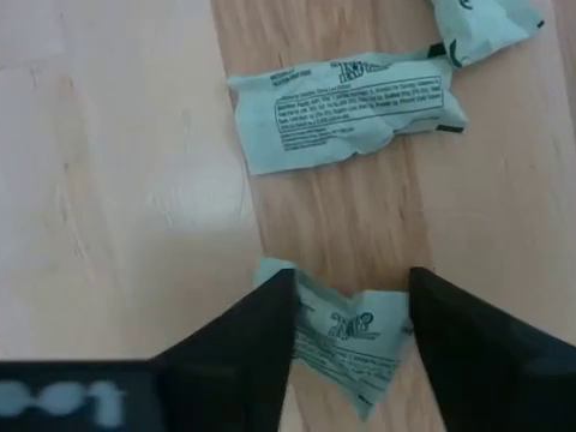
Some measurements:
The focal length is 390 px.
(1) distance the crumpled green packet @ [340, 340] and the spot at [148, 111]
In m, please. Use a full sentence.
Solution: The direct distance between the crumpled green packet @ [340, 340] and the spot at [148, 111] works out to 0.086 m.
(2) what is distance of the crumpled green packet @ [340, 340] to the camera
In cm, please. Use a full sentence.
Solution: In camera coordinates, the crumpled green packet @ [340, 340] has a depth of 10.4 cm.
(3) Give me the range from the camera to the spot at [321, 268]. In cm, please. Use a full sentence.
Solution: Relative to the camera, the spot at [321, 268] sits at a depth of 11.7 cm.
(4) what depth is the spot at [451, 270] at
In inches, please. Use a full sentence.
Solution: The spot at [451, 270] lies at roughly 4.4 in from the camera.
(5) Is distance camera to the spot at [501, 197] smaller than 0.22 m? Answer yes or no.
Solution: yes
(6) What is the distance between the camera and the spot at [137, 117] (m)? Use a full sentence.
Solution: The range from the camera to the spot at [137, 117] is 0.118 m.
